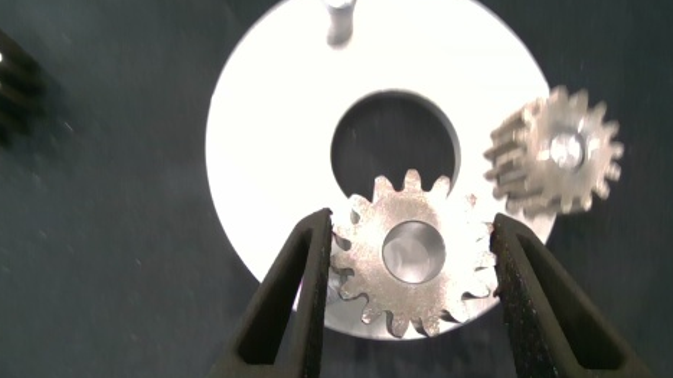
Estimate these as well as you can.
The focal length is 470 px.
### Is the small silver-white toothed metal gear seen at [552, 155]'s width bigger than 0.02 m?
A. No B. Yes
B.

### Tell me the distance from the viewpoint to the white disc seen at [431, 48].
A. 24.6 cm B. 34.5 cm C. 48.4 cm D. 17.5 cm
D.

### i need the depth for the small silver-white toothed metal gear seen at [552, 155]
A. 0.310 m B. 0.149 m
B.

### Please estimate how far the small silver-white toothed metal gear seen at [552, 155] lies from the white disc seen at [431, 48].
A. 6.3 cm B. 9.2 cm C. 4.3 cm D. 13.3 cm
A.

